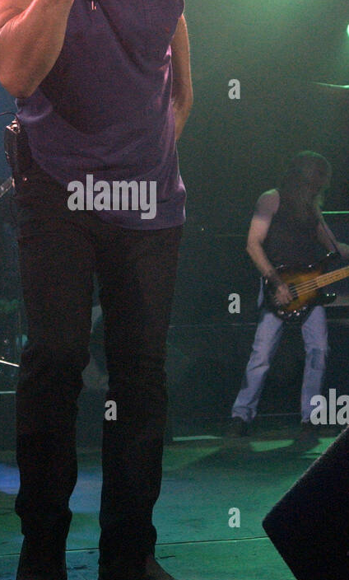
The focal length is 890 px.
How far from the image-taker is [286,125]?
280 inches

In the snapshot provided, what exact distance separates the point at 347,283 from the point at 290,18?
2.13m

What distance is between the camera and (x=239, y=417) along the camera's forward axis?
5.77 m

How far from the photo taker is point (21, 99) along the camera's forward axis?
2.09m

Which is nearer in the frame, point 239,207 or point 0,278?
point 0,278

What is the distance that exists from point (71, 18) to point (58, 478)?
3.51 ft

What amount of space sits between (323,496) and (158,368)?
480 mm

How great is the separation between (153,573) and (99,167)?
960mm

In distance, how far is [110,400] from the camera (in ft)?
7.21

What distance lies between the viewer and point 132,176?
211 centimetres

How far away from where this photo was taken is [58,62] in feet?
6.66

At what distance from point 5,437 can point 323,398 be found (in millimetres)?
2055

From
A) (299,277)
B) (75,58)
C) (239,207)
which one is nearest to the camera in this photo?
(75,58)

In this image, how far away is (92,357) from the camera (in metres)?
5.74

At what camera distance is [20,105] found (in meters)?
2.18

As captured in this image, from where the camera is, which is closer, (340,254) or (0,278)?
(0,278)

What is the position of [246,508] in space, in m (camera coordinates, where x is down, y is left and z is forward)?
(0.82, -0.27, 3.40)

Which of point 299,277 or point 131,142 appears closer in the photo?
point 131,142

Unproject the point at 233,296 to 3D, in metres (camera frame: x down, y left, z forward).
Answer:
(0.04, -0.41, 6.34)

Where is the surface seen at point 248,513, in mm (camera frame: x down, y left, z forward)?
(808, -267, 3298)

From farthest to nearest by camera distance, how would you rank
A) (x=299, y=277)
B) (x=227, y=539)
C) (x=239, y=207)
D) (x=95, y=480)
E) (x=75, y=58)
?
1. (x=239, y=207)
2. (x=299, y=277)
3. (x=95, y=480)
4. (x=227, y=539)
5. (x=75, y=58)

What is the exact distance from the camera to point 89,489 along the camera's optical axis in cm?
401

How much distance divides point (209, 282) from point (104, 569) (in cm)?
430
